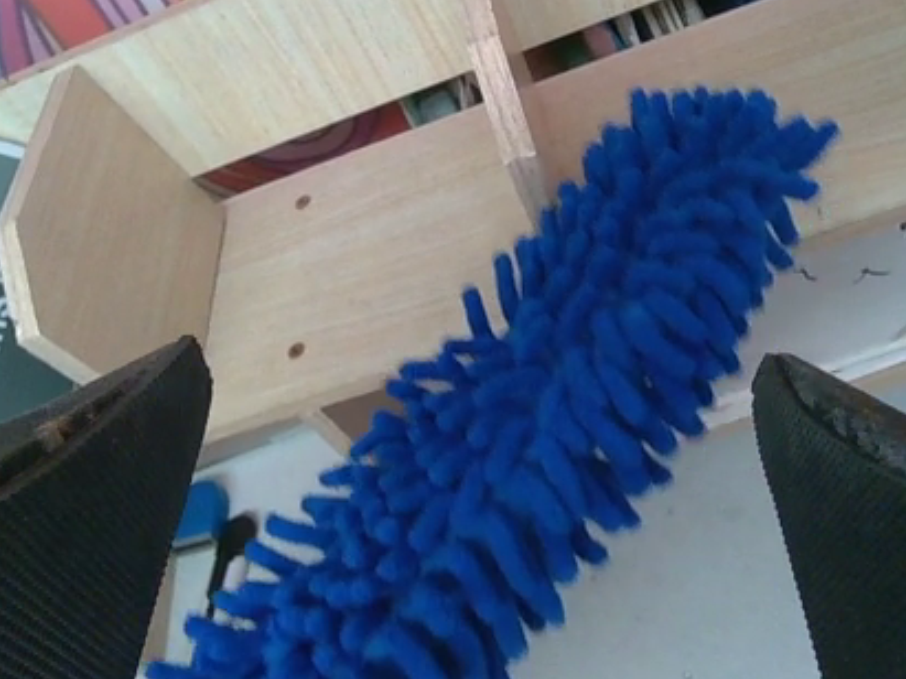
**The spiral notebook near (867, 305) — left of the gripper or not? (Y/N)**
N

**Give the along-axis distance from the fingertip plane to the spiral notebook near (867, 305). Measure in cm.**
Around 17.7 cm to go.

